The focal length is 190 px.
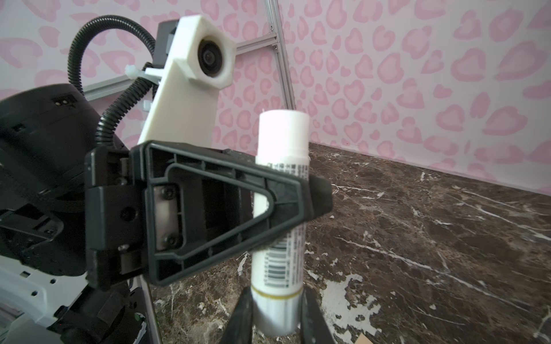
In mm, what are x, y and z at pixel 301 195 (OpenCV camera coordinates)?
(10, 8, 71)

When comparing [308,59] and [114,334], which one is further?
[308,59]

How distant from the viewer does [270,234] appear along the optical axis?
76mm

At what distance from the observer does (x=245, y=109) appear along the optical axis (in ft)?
2.487

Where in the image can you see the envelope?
(362, 340)

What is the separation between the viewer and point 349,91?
2.130ft

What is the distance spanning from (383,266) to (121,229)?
0.411 m

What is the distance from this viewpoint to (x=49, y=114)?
12.5 centimetres

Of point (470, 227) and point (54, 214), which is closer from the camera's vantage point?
point (54, 214)

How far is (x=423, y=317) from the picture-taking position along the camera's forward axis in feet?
0.949

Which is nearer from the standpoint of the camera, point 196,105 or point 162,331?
point 196,105

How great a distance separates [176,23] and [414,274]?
1.487ft

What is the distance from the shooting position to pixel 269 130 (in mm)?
85

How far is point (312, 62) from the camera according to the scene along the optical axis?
0.704m

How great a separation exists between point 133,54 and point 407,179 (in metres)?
0.798

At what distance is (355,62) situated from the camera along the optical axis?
23.30 inches

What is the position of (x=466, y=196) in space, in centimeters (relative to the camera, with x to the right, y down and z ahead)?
(43.7, 5.0, 43.7)

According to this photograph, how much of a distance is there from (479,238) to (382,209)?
0.538ft
